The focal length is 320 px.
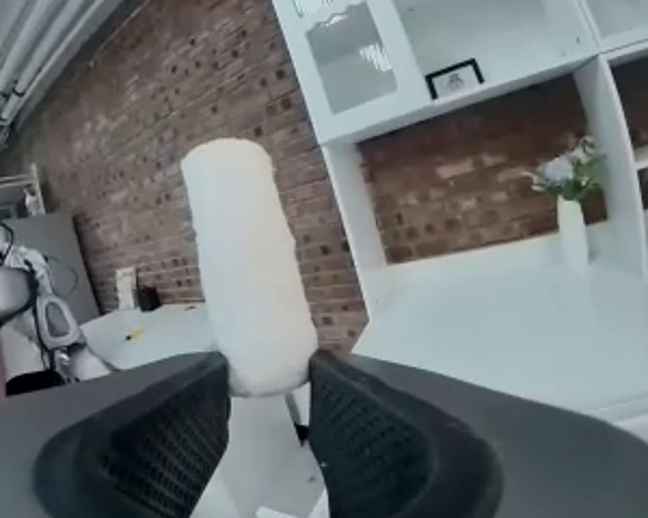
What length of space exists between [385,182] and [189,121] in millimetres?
954

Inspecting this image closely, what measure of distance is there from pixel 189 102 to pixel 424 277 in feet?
4.11

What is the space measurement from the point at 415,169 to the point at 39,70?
8.167 feet

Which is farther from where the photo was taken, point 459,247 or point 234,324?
point 459,247

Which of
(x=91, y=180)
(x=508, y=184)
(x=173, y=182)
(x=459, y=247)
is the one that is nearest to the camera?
(x=508, y=184)

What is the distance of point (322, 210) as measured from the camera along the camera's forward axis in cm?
122.5

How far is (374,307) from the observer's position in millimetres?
948

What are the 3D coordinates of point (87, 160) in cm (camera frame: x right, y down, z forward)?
(-157.7, -60.4, 175.5)

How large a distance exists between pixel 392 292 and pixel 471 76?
0.70 m

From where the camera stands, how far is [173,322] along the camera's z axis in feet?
4.59

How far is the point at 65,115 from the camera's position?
68.84 inches

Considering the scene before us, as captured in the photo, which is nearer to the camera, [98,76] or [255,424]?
[255,424]

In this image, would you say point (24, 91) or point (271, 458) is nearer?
point (271, 458)

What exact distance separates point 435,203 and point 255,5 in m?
1.05

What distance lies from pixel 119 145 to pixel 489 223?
188.5cm

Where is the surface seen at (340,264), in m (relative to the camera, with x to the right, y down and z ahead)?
(0.062, 0.022, 1.268)

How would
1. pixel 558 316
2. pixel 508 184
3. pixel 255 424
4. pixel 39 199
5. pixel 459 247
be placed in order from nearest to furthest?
pixel 558 316 < pixel 508 184 < pixel 459 247 < pixel 255 424 < pixel 39 199

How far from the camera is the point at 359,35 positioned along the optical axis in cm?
68.2

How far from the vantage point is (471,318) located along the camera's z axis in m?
0.79

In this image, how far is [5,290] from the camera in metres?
0.12

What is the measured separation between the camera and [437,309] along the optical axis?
0.88 metres

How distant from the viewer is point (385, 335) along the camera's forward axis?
32.93 inches

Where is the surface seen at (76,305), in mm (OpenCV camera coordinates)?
(-1682, 398, 1906)
